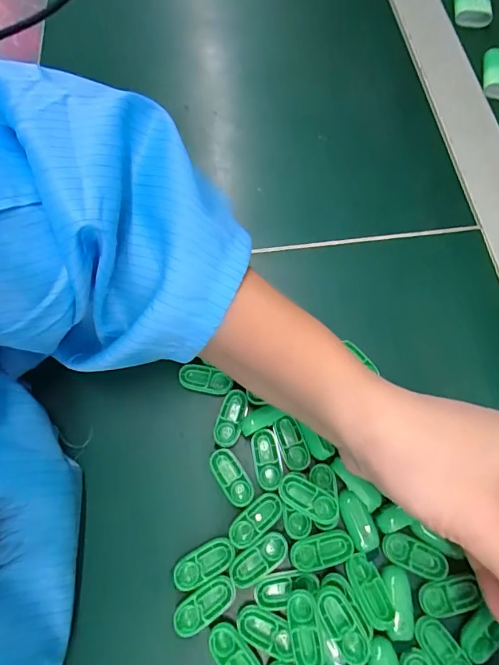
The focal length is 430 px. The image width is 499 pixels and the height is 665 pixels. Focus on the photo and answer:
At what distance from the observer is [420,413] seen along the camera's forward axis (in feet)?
0.604

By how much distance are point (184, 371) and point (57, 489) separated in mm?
93

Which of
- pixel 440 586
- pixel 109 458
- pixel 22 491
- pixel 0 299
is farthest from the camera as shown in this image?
pixel 109 458

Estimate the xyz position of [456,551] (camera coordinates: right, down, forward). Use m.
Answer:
(0.114, 0.120, 0.243)

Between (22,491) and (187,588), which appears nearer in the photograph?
(22,491)

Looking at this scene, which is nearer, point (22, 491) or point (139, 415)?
point (22, 491)

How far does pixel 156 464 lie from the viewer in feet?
0.905

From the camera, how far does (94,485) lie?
0.267 m

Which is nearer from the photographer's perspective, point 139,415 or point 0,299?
point 0,299

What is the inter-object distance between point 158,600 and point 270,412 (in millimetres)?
119

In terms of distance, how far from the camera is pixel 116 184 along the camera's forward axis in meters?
0.204

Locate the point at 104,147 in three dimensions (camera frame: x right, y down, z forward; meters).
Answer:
(-0.069, -0.089, 0.201)

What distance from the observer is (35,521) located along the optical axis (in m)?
0.219

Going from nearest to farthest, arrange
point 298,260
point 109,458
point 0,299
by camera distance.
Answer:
point 0,299 → point 109,458 → point 298,260

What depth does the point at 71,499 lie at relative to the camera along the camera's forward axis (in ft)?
0.779

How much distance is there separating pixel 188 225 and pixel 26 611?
0.198 metres

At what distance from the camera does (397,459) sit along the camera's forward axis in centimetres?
17.5

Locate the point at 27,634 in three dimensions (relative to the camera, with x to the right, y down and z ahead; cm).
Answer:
(-10.3, 13.9, 21.5)

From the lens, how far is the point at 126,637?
0.247 metres

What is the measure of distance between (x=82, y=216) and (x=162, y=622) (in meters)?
0.220

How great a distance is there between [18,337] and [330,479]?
0.599ft

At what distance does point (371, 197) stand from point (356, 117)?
6.9 cm

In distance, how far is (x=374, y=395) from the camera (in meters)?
0.191
